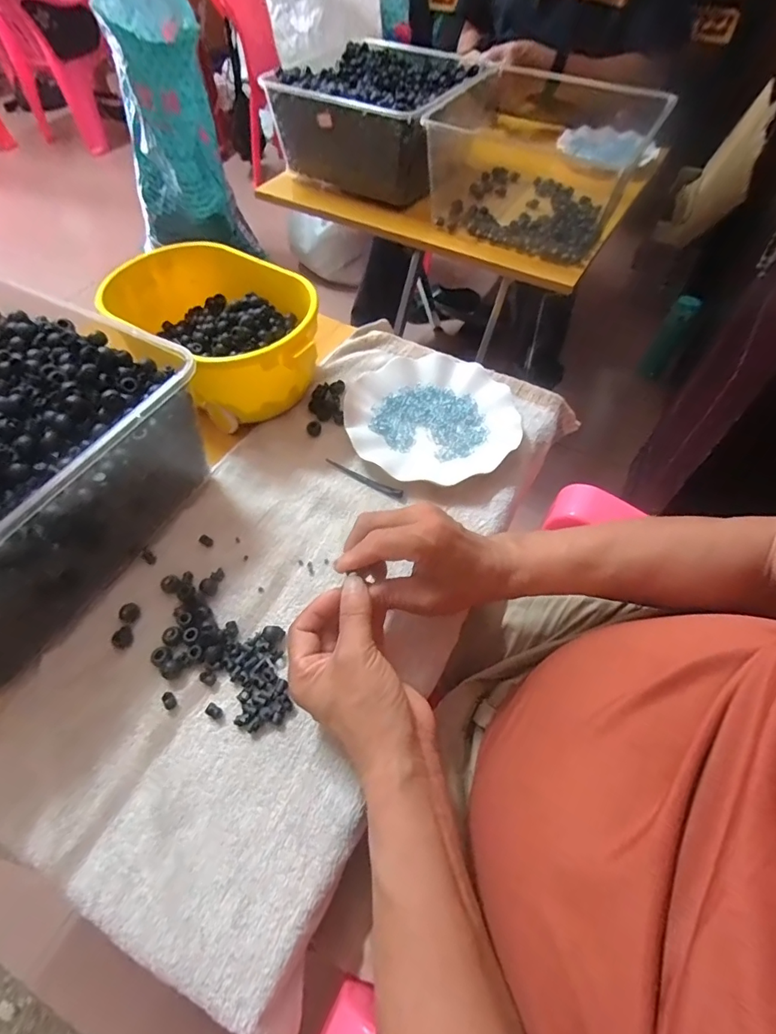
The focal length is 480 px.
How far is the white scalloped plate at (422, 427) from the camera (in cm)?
52.2
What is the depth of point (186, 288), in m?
0.484
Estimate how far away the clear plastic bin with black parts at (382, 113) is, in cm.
82.8
